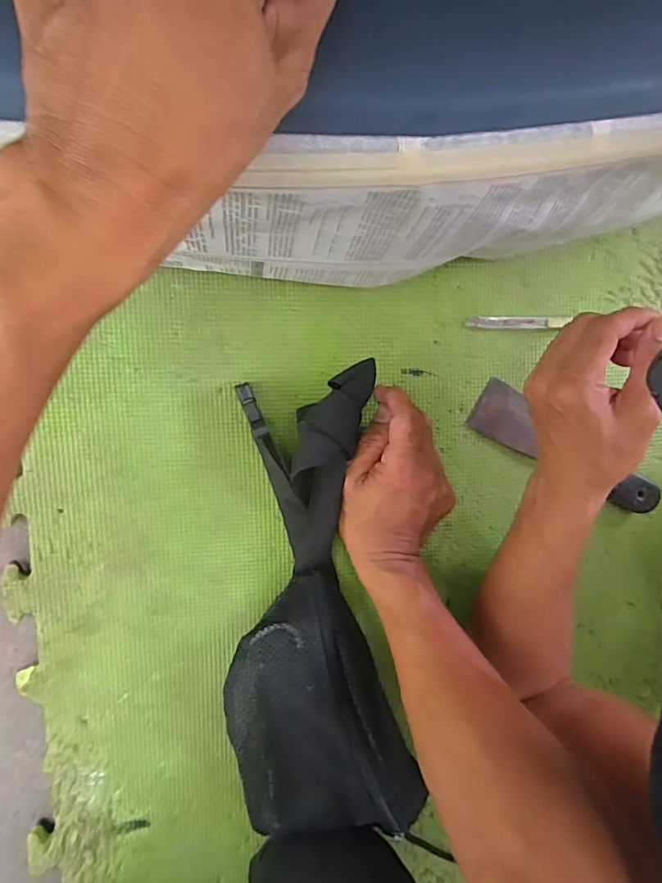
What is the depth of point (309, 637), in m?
0.359
